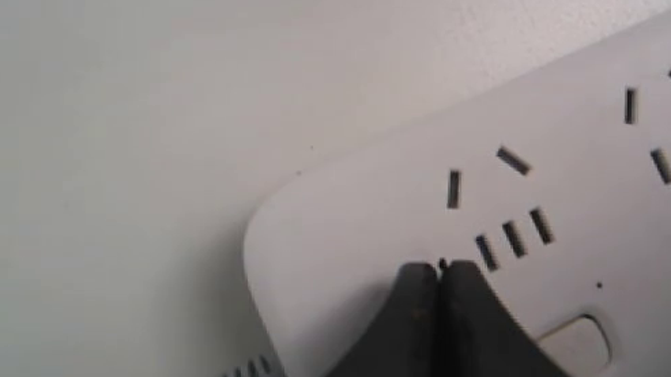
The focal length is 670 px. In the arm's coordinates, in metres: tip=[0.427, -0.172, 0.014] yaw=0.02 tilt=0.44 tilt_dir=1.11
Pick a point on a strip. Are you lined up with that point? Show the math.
Strip: pixel (366, 207)
Where the gripper would land: (402, 301)
Error right in the image ≈ -0.012 m
Error up in the image ≈ 0.023 m
Image right, in the arm's axes = (cos(yaw), sin(yaw)) = (cos(0.02), sin(0.02)) = (1.000, 0.020)
Image up, in the arm's axes = (-sin(yaw), cos(yaw)) = (-0.020, 1.000)
Move = error right × image right + error up × image up = -0.012 × (1.000, 0.020) + 0.023 × (-0.020, 1.000) = (-0.012, 0.023) m
Target = tip + move = (0.427, -0.172) + (-0.012, 0.023) = (0.415, -0.149) m
Length of the move = √((-0.012)² + 0.023²) = 0.026 m
Lined up (within 0.02 m)? 0.026 ≥ 0.02, so no
